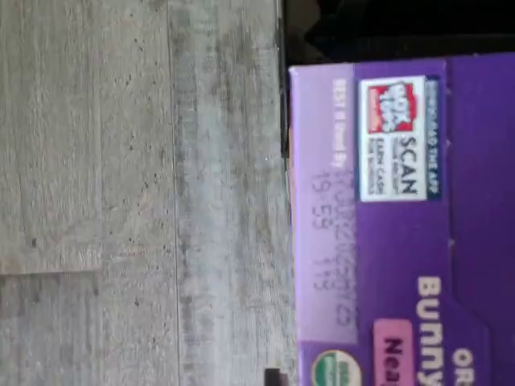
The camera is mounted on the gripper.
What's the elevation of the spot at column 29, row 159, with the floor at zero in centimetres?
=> 0.0cm.
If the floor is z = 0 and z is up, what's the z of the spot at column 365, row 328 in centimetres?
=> 26.8cm.
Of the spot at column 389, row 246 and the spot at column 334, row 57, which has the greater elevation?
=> The spot at column 389, row 246.
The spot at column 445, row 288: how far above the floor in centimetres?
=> 27.2cm.
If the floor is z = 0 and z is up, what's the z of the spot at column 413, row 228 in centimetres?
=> 27.2cm.
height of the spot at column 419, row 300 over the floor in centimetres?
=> 27.0cm.
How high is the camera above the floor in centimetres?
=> 37.1cm.
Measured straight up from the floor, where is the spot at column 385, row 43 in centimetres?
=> 13.1cm.
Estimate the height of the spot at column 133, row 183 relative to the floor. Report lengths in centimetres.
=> 0.0cm.
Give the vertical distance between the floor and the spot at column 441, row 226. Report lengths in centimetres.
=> 27.3cm.
